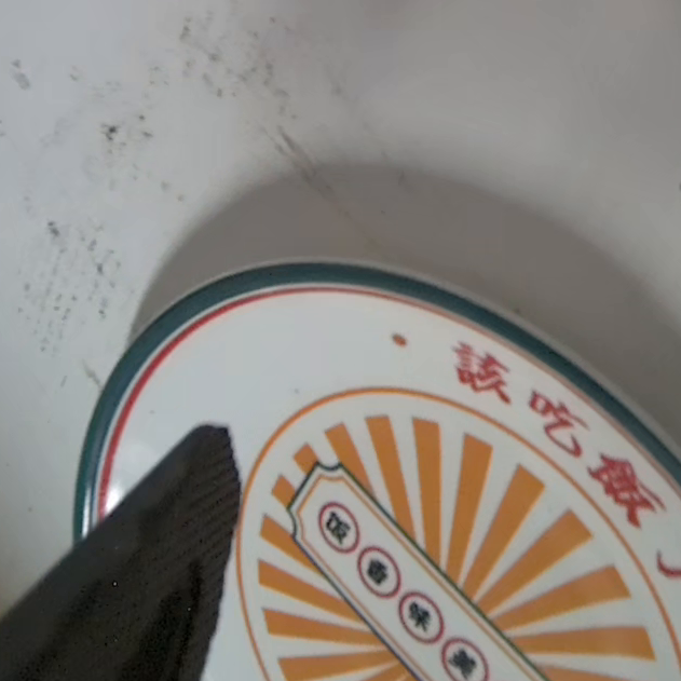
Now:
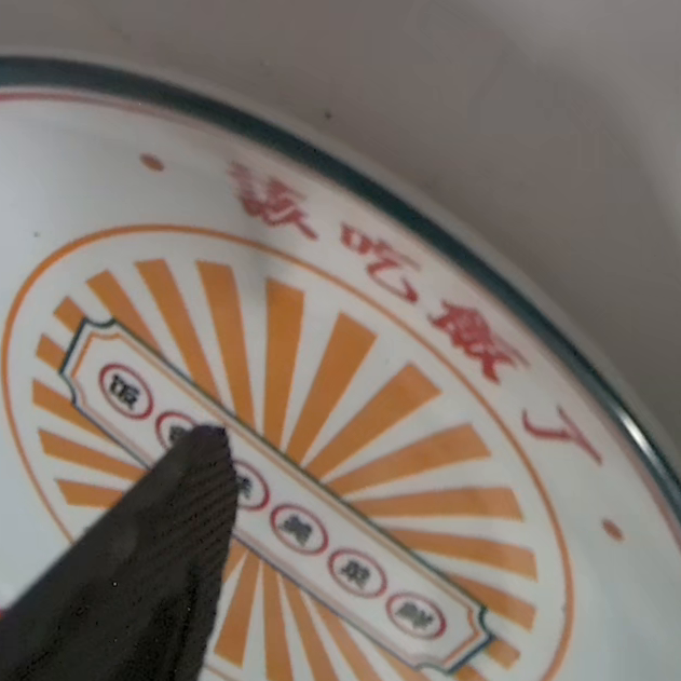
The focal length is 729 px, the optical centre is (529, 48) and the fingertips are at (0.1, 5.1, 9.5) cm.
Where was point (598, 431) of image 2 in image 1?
out of view
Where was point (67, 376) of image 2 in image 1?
[293, 511]
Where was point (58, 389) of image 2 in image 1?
[283, 523]
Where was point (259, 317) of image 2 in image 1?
[454, 466]
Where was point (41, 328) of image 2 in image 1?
[280, 470]
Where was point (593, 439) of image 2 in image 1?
out of view
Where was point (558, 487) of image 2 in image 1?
out of view
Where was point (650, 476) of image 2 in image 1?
out of view
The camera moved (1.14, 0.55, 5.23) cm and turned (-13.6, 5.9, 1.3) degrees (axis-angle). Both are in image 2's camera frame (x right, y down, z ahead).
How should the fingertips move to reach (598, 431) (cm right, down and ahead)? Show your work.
In image 1: out of view, so can't triangulate
Depth ≈ 9.4 cm
Right of the camera ≈ 0.9 cm
Down from the camera ≈ 4.6 cm
Offset = (right, down, depth) - fingertips = (0.9, 4.6, 9.4) - (0.1, 5.1, 9.5) = (0.8, -0.5, -0.1) cm
Between the fingers? yes
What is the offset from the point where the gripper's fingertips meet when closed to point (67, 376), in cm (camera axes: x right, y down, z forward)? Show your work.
In image 1: (293, 511)
Lens distortion: small
Corrected for the turn = (293, 511) rotated by (13.6, -5.9, -1.3) degrees = (247, 313)
Shift in x = 247 - 67 = 180 px
Pixels from centre = 247 - 529 = -282 px
Depth = (focal length · move right - pixels from centre · move ahead) / shift = (729 · 1.14 - (-282) · 5.23) / 180 = (831.06 - (-1474.86)) / 180 = 2305.92 / 180 = 12.8 cm
Right of the camera ≈ -8.2 cm
Down from the camera ≈ 5.4 cm
Offset = (right, down, depth) - fingertips = (-8.2, 5.4, 12.8) - (0.1, 5.1, 9.5) = (-8.3, 0.3, 3.3) cm
Between the fingers? no
